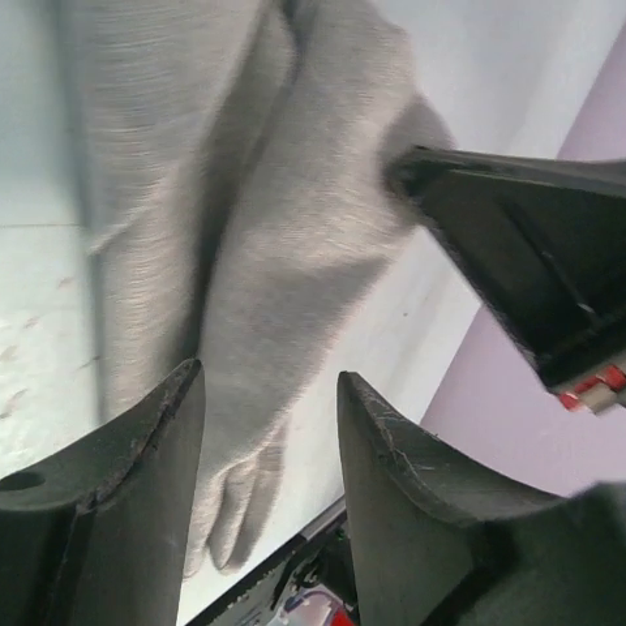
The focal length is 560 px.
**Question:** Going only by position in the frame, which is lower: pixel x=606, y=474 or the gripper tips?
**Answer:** pixel x=606, y=474

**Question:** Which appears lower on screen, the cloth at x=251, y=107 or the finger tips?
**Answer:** the finger tips

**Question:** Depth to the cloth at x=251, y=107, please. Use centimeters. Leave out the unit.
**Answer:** 17.9

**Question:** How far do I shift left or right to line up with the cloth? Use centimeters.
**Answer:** left by 0.6

